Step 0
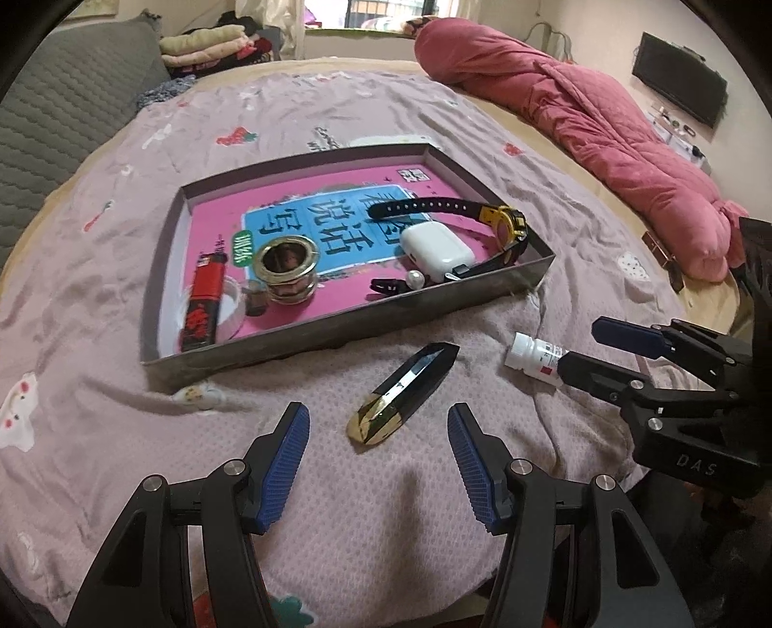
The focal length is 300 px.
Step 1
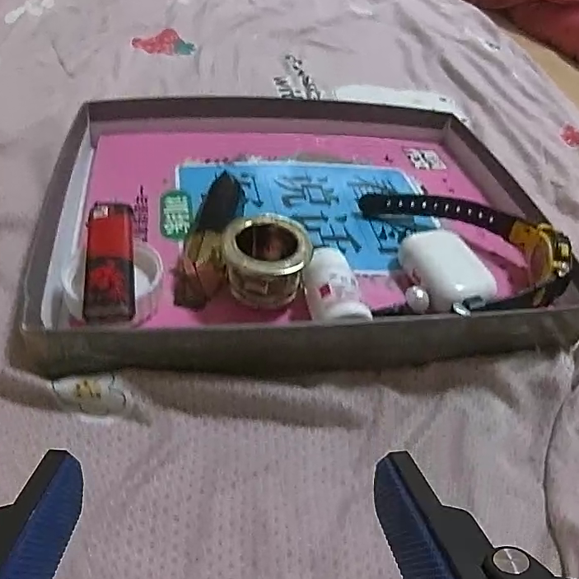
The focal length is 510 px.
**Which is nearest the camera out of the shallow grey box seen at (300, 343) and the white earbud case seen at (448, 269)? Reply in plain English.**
I'd say the shallow grey box.

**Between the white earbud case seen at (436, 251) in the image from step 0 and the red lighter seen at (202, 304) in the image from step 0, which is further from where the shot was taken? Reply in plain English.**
That would be the white earbud case.

